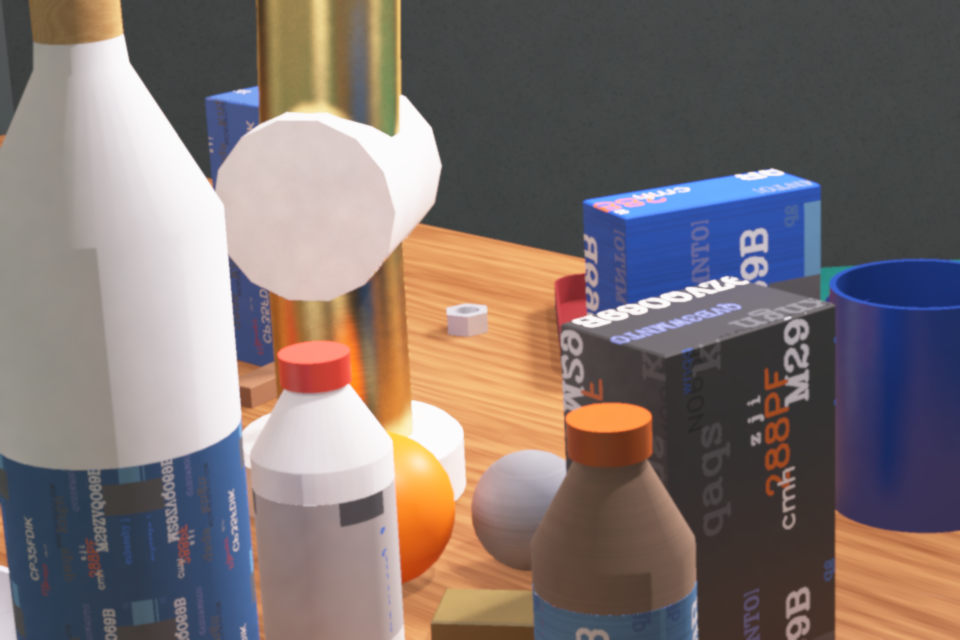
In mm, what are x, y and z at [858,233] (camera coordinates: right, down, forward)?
(651, -149, 3726)

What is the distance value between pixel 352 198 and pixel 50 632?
12.89 inches

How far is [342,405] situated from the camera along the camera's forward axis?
0.896 metres

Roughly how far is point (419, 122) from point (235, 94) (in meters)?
0.251

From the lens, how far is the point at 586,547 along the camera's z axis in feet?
2.463

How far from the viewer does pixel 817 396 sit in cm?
87.0

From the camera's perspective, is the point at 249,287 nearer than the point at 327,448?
No

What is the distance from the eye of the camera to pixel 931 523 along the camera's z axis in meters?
1.040

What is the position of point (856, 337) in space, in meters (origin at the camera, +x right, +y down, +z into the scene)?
(0.179, 0.008, 1.032)

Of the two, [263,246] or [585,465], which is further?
[263,246]

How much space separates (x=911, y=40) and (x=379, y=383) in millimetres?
2715

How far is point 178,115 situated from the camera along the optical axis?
3.609 meters

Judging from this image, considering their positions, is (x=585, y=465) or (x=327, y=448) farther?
(x=327, y=448)

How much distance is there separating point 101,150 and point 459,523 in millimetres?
412

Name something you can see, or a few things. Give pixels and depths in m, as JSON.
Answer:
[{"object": "ball", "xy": [515, 503], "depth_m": 0.992}]

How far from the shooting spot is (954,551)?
3.346 ft

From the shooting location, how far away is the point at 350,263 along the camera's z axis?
3.399 feet

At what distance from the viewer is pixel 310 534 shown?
0.893 m
